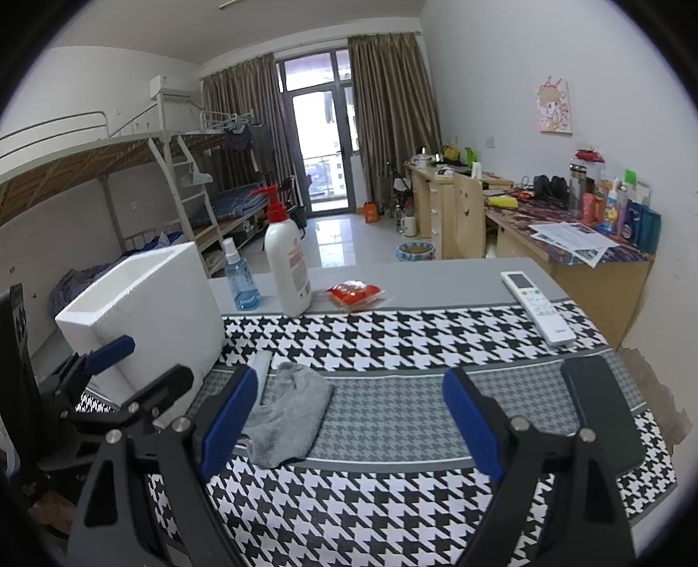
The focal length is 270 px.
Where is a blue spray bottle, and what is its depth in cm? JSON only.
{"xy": [240, 279], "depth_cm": 42.9}
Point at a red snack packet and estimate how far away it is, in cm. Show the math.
Pixel: (353, 294)
Edge pixels: (332, 300), (375, 286)
Size in pixels = sqrt((375 - 332)^2 + (300 - 286)^2) = 45 px
Real size ≈ 7.1 cm
Depth = focal length * real size / size in pixels = 270 * 7.1 / 45 = 42.6 cm
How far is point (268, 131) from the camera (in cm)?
310.5
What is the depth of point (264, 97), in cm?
290.1
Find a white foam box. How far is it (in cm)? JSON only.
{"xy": [148, 305], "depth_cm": 22.2}
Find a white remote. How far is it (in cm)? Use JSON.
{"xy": [536, 305], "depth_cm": 32.4}
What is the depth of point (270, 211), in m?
0.353
